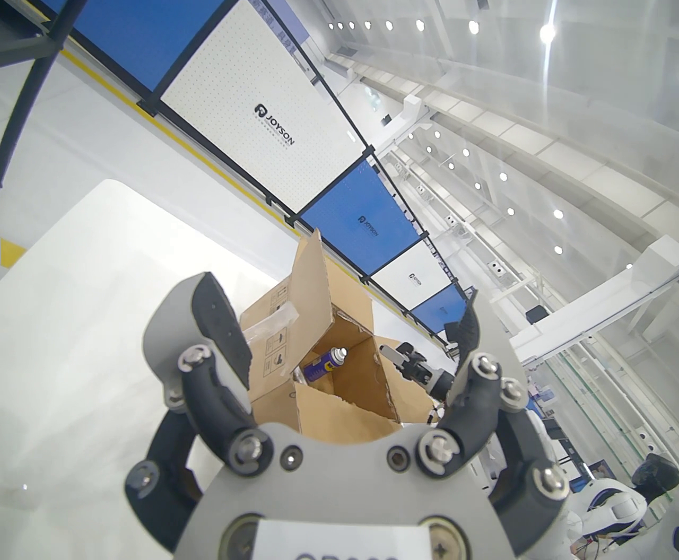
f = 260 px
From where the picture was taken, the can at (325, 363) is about 0.59 metres away.
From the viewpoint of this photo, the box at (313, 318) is 0.37 metres away.
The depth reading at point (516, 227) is 8.79 metres.
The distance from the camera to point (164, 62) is 1.59 metres.
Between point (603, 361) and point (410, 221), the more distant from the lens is point (603, 361).
